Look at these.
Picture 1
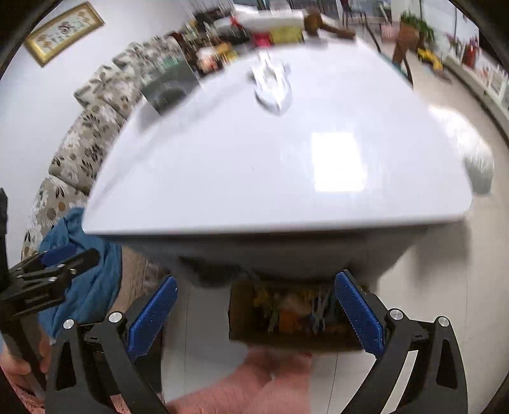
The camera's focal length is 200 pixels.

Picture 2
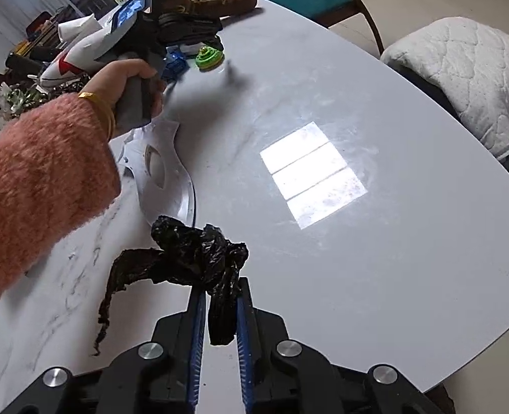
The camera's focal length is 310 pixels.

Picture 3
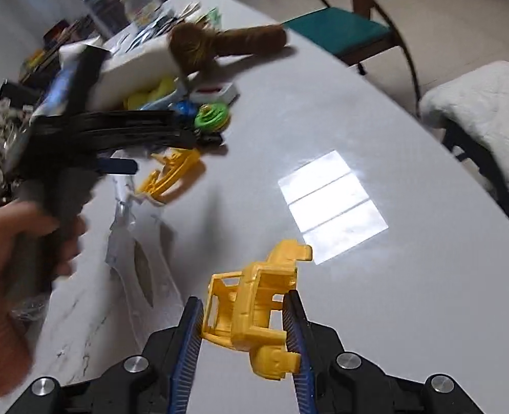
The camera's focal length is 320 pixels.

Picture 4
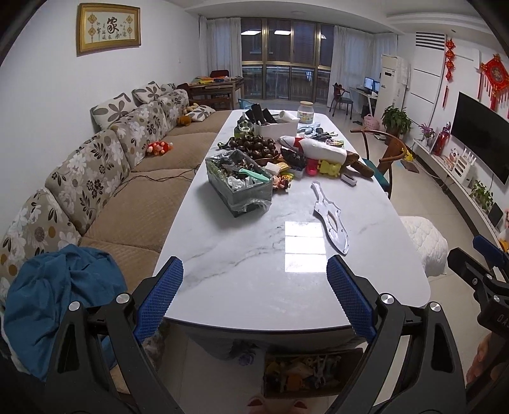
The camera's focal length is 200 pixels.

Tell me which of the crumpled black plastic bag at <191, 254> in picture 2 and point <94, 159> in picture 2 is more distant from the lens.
Point <94, 159> in picture 2 is more distant.
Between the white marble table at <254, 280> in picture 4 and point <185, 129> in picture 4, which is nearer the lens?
the white marble table at <254, 280> in picture 4
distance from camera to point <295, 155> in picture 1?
22.6 centimeters, roughly.
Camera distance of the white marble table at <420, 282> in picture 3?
I'd estimate 19.4 centimeters.
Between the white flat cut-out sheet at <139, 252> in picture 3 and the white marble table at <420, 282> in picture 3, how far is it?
Roughly 27.2 centimeters.
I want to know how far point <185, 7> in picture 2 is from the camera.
Depth: 44.4 centimeters.
